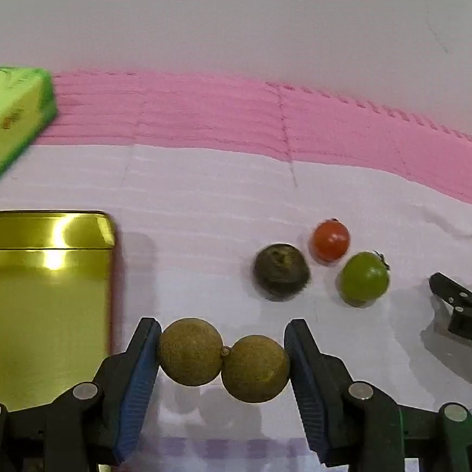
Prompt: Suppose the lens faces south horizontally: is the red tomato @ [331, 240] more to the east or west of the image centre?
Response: west

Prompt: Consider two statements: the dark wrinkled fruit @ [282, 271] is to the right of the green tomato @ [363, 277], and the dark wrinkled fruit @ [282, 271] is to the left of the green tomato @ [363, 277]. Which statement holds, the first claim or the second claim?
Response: the second claim

